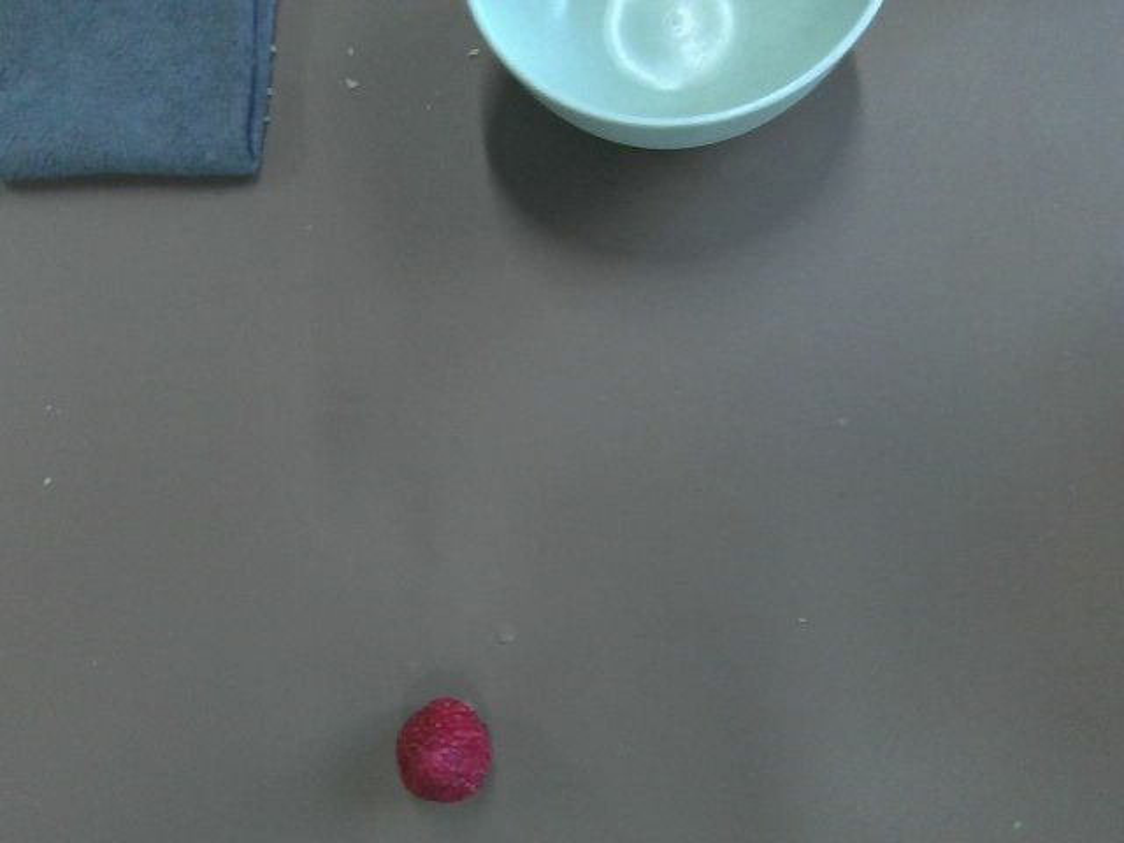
Prompt: How wide does the strawberry measure?
Response: approx. 3.0 cm

